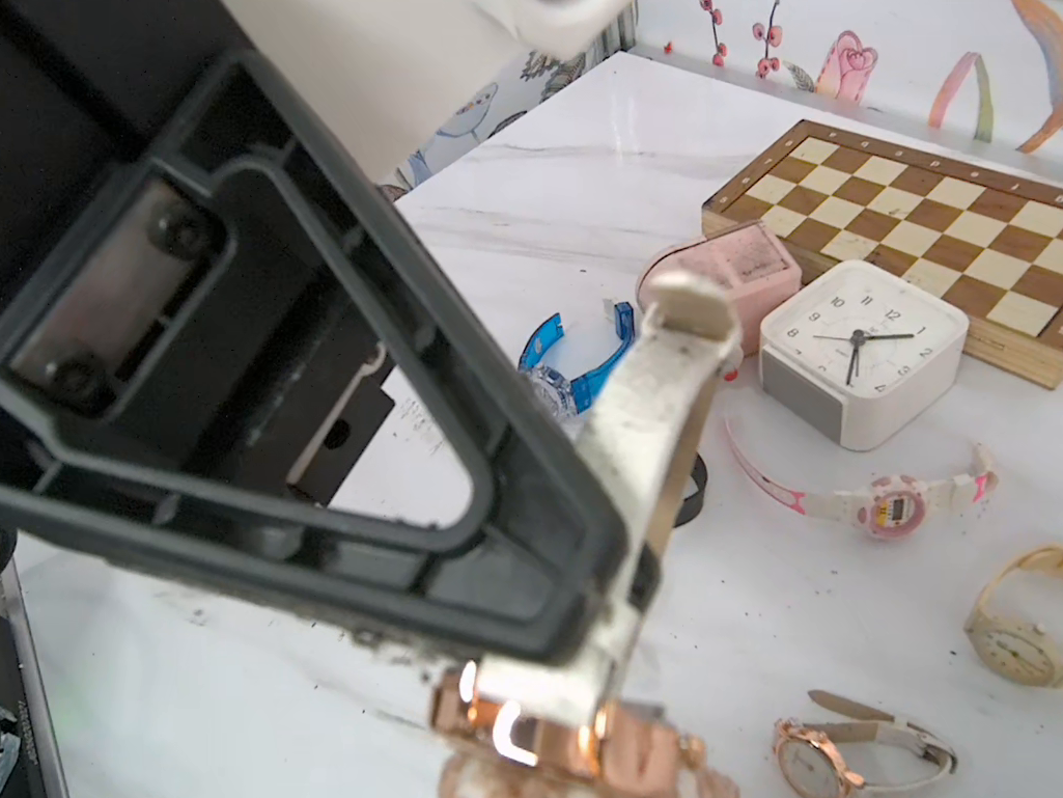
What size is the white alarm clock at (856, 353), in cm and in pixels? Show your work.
Physical span: about 9.7 cm
Edges: (807, 421), (908, 283)
Span in pixels = sqrt((908 - 807)^2 + (421 - 283)^2) = 171 px
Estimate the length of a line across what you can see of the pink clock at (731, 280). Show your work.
Physical span: about 7.7 cm
Edges: (666, 252), (782, 302)
Span in pixels = sqrt((782 - 666)^2 + (302 - 252)^2) = 126 px
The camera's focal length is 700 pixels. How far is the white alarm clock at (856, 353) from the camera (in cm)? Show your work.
Distance from the camera = focal length * physical span / span in pixels = 700 * 9.7 / 171 = 39.7 cm
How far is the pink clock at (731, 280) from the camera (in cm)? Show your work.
Distance from the camera = focal length * physical span / span in pixels = 700 * 7.7 / 126 = 42.8 cm
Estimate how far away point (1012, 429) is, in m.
0.374
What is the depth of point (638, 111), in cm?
66.9
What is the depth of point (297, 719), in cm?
37.3
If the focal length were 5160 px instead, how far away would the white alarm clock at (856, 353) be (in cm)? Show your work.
Distance from the camera = focal length * physical span / span in pixels = 5160 * 9.7 / 171 = 292.7 cm
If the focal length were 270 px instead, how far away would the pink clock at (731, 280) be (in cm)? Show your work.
Distance from the camera = focal length * physical span / span in pixels = 270 * 7.7 / 126 = 16.5 cm
